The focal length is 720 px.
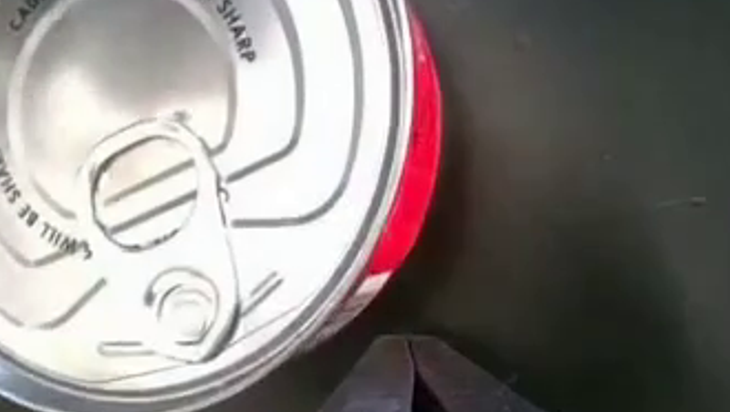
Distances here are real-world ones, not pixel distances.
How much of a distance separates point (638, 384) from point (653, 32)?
5.6 cm

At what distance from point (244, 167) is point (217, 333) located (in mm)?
23

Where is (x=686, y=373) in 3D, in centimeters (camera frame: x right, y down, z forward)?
(5.0, 2.6, 11.2)

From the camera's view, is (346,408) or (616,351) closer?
(346,408)

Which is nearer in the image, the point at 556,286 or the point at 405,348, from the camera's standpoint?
the point at 405,348

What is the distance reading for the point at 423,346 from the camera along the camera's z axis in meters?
0.098

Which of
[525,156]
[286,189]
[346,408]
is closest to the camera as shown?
[346,408]

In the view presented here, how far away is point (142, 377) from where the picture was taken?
0.098 metres

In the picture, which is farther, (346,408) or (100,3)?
(100,3)

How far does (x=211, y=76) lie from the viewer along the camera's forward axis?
100 mm

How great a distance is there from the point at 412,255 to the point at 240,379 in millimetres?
40

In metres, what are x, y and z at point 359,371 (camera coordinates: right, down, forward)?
(-0.001, 0.020, 0.088)

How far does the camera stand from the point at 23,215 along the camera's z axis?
4.15 inches

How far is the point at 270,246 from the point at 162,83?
0.028 meters

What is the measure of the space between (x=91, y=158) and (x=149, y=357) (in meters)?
0.030

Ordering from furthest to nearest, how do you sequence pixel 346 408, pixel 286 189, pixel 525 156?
pixel 525 156 > pixel 286 189 > pixel 346 408

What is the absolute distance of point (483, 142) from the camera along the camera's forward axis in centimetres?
12.0

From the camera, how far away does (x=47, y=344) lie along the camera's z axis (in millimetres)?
102

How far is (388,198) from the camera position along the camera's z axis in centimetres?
9.3

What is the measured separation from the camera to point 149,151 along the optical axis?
102mm

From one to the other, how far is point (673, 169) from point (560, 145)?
0.69 inches

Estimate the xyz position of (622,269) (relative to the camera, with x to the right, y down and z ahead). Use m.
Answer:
(0.041, 0.010, 0.115)

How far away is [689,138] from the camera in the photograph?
113 millimetres
